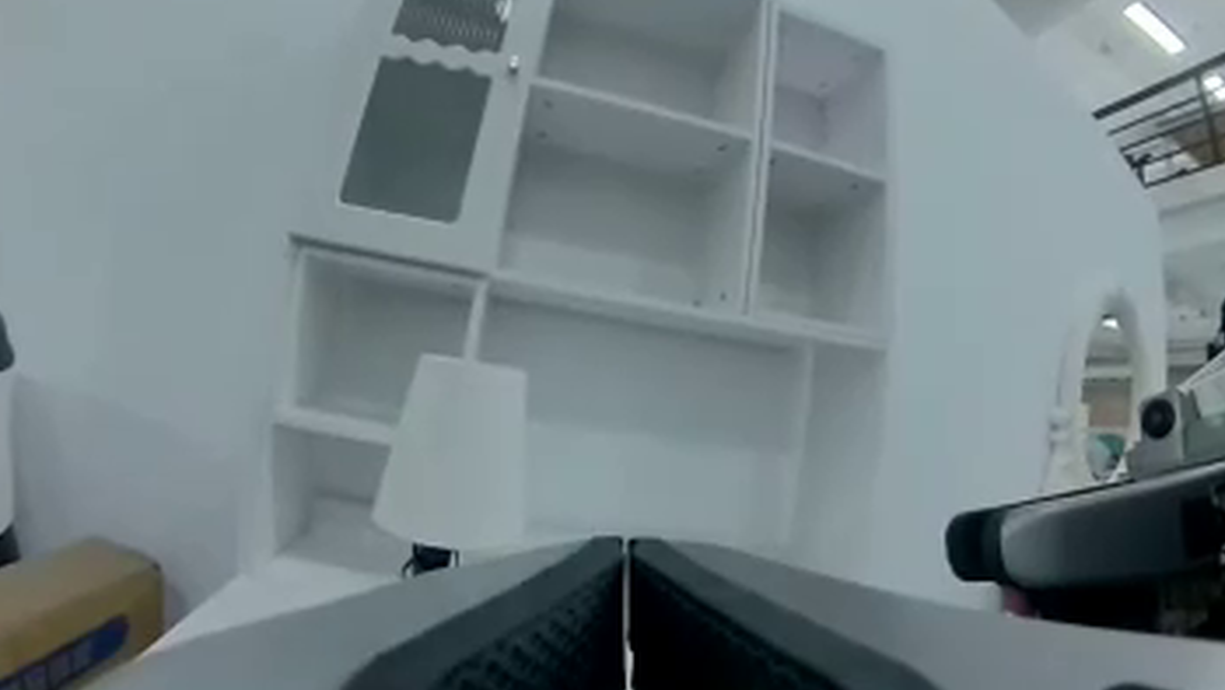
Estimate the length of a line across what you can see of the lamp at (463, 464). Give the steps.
Real size ≈ 13.0 cm
Opposite edges: (386, 464), (523, 464)
Size in the image = 523 - 386 = 137 px
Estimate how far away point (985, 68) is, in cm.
142.9
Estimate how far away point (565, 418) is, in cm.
97.6
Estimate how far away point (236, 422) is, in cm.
83.6
